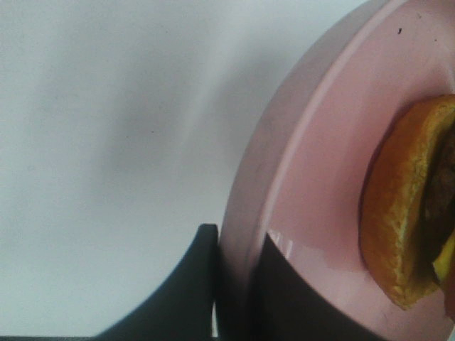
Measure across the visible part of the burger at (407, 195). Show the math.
Real span ≈ 9.1 cm
Endpoints: (407, 111), (407, 308)
Span in the image = 308 − 111 = 197 px
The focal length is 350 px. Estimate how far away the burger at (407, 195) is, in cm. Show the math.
Distance = focal length × real span / span in the image = 350 × 9.1 / 197 = 16.2 cm
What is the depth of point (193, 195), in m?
0.232
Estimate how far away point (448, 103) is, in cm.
15.4
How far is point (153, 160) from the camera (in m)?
0.215
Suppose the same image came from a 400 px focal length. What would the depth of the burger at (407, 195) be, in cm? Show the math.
Distance = focal length × real span / span in the image = 400 × 9.1 / 197 = 18.5 cm
